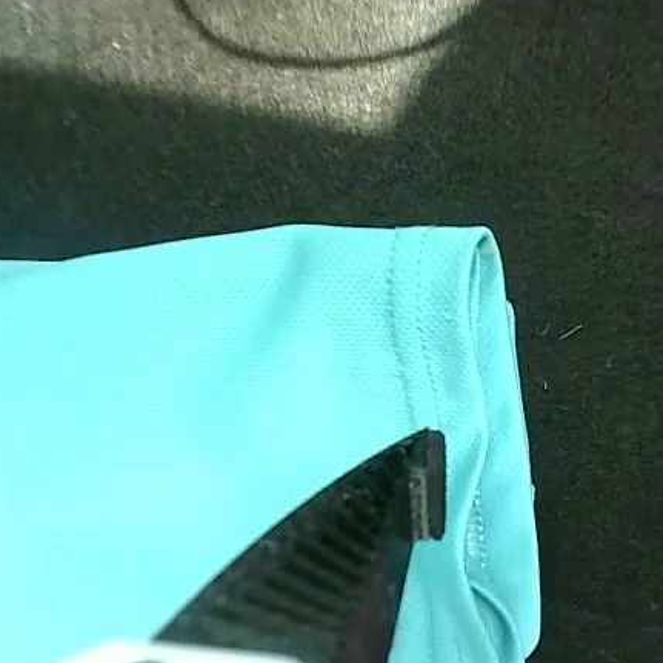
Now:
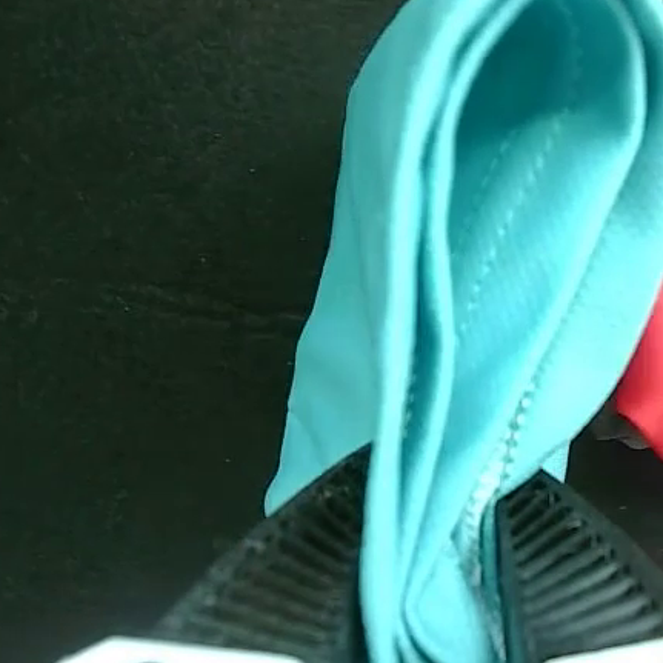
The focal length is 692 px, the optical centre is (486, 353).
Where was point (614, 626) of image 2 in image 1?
on the gripper
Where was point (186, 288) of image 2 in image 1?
hidden
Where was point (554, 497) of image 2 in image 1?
on the gripper
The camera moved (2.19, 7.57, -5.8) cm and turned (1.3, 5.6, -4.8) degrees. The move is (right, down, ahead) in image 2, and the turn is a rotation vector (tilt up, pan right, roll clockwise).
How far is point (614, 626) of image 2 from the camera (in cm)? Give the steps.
Match in image 1: it moves with the camera, so can't triangulate
Estimated depth ≈ 8.6 cm
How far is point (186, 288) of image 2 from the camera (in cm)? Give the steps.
Match in image 1: hidden, so can't triangulate
Estimated depth ≈ 24.8 cm
